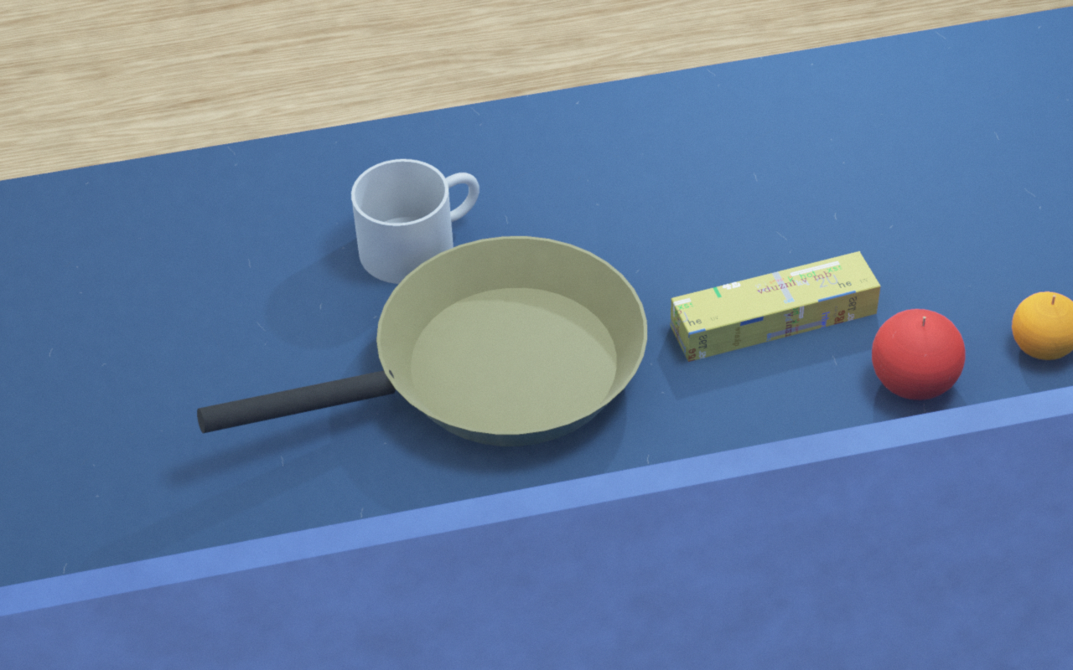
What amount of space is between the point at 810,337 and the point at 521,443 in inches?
11.45

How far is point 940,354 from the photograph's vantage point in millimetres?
1700

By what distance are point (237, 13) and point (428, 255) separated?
1.526 meters

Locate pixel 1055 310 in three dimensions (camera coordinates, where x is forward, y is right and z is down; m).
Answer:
(1.744, 0.456, -0.022)

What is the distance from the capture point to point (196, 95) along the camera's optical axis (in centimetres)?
311.8

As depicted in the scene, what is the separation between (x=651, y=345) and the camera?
5.922 ft

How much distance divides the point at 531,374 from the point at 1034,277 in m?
0.481

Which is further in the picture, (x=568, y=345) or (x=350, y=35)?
(x=350, y=35)

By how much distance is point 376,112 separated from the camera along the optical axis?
10.095ft

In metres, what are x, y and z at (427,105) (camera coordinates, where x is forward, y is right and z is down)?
(3.084, -0.170, -0.356)

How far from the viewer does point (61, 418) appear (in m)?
1.766

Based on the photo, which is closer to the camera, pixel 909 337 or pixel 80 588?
pixel 80 588

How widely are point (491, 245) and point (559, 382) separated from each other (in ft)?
0.510

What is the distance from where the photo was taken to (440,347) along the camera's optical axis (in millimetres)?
1805

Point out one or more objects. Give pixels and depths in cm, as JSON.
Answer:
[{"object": "pan", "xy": [489, 345], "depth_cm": 180.5}]

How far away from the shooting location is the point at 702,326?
69.59 inches

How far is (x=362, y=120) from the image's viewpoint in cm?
306.6
